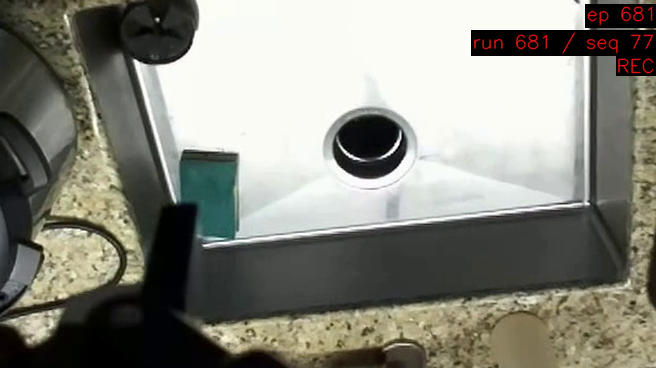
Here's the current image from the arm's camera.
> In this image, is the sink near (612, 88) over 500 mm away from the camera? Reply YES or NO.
YES
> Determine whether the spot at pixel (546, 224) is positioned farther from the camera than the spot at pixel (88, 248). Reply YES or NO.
YES
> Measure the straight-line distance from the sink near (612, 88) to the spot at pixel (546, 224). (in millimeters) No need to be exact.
220 mm
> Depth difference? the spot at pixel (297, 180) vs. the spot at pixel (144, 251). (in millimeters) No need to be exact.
141 mm
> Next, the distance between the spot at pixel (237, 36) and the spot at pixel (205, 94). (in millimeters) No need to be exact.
87 mm
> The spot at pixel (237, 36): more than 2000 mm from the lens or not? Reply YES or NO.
NO
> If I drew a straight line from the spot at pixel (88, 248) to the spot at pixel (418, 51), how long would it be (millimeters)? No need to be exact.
441 mm
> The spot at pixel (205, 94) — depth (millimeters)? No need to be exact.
1005 mm
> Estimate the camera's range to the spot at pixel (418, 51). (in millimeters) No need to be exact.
976 mm
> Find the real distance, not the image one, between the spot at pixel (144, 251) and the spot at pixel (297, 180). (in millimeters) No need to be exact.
233 mm
